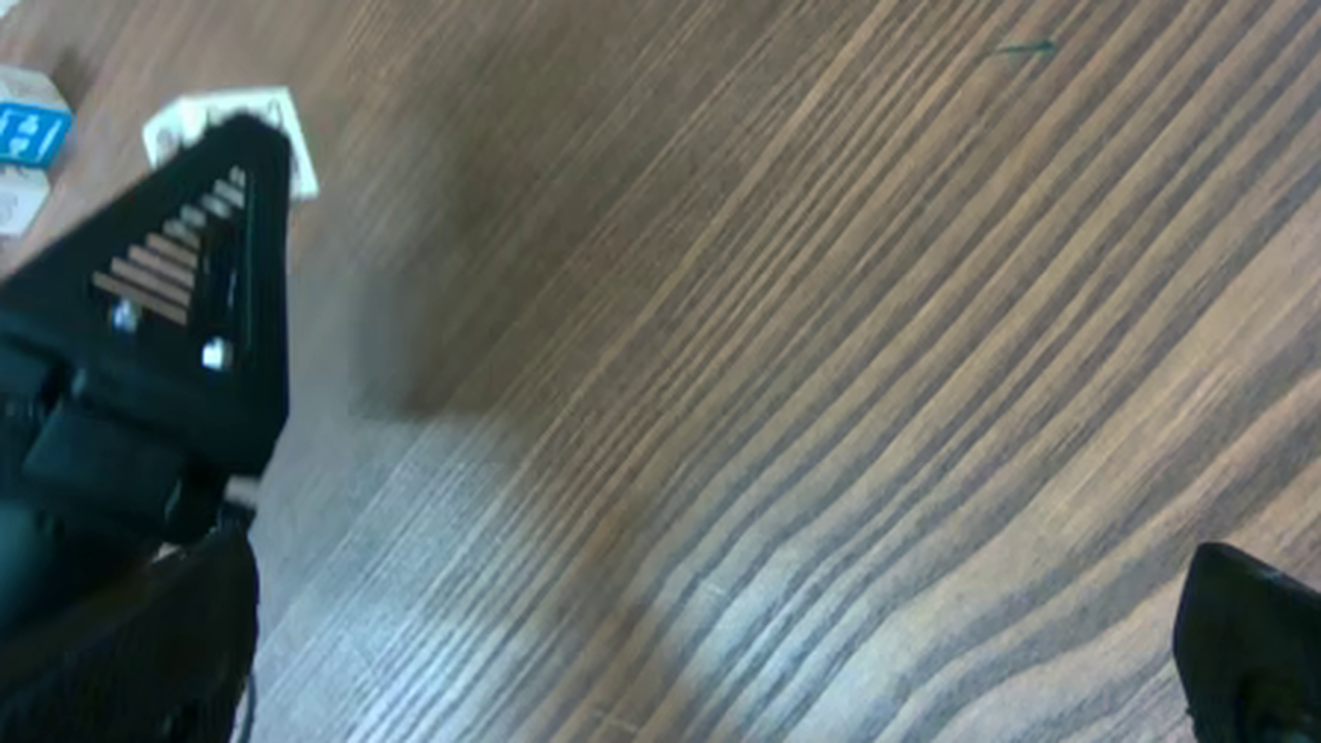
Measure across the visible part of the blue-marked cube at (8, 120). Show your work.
Actual size ~ 4.1 cm
Endpoints: (0, 164), (19, 69)
Apparent size = sqrt((19 - 0)**2 + (164 - 69)**2) = 97 px
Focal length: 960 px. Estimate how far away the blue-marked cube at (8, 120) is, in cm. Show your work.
Distance from the camera = focal length * actual size / apparent size = 960 * 4.1 / 97 = 40.6 cm
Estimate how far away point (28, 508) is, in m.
0.19
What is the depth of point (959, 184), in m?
0.23
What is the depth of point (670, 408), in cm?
25.9
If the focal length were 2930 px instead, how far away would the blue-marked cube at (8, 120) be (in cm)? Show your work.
Distance from the camera = focal length * actual size / apparent size = 2930 * 4.1 / 97 = 123.8 cm
